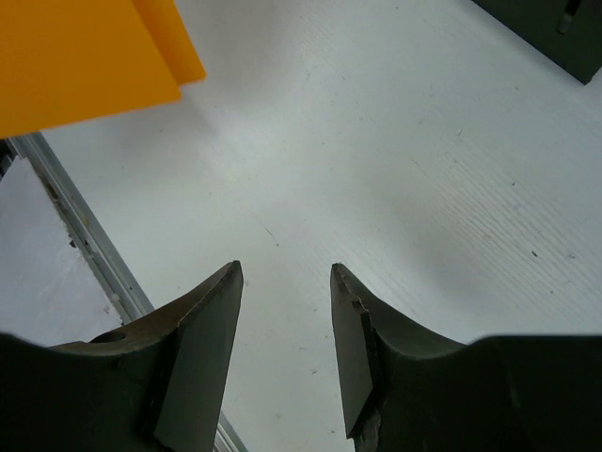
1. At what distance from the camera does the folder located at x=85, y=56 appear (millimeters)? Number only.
249
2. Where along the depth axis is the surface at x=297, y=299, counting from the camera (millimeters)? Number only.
327
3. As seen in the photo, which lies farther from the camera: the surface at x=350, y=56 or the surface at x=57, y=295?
surface at x=57, y=295
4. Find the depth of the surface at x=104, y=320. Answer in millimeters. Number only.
415
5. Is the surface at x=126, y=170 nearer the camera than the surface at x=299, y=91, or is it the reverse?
surface at x=299, y=91
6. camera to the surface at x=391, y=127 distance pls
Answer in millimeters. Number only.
297
